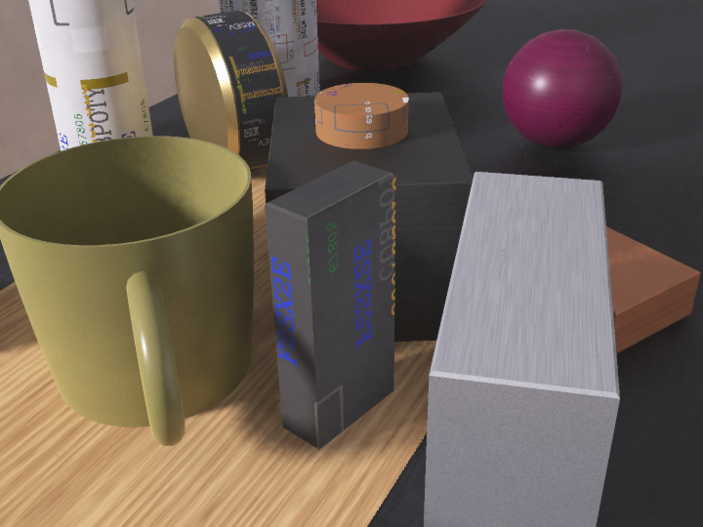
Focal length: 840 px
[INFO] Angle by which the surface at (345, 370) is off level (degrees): 90
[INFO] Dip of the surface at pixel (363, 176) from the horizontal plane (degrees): 0
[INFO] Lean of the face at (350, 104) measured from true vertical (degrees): 90
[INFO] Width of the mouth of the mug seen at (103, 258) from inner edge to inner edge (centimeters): 8
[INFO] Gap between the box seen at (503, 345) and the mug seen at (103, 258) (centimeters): 7
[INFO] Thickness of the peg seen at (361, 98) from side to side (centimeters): 4
